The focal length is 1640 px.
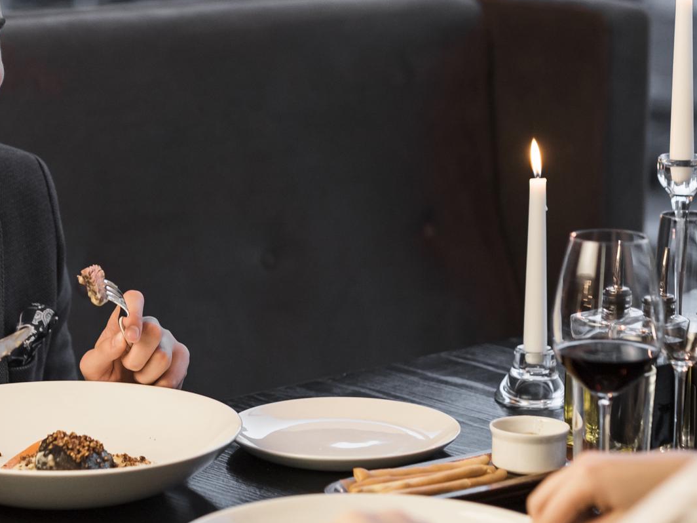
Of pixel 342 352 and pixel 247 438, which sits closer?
pixel 247 438

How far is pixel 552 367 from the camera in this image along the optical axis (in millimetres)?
1860

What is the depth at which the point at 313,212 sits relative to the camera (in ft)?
10.1

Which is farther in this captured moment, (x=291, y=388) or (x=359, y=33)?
(x=359, y=33)

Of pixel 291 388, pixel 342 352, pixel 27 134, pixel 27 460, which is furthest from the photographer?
pixel 342 352

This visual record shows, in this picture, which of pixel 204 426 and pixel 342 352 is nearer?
pixel 204 426

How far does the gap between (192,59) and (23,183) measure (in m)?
0.84

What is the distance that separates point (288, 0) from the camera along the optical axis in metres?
3.03

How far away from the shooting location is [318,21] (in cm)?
306

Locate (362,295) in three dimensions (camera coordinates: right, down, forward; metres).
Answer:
(0.03, 0.07, 3.19)

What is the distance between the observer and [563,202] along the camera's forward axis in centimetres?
325

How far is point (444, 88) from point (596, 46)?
12.8 inches

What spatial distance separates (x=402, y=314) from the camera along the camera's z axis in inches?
128

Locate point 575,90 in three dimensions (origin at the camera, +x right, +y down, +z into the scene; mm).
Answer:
(435, -327, 3158)

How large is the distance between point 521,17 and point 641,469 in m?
2.13

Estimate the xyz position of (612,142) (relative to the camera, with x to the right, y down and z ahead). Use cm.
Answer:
(50, -23, 315)

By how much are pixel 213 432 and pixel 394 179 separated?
1640 mm

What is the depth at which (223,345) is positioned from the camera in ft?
9.78

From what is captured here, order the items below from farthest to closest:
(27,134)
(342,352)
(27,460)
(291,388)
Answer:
(342,352), (27,134), (291,388), (27,460)

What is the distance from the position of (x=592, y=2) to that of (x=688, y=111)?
4.78 feet

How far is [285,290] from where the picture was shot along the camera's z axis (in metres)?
3.06

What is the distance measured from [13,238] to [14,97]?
0.63 meters

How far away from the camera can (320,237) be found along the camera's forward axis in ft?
10.2
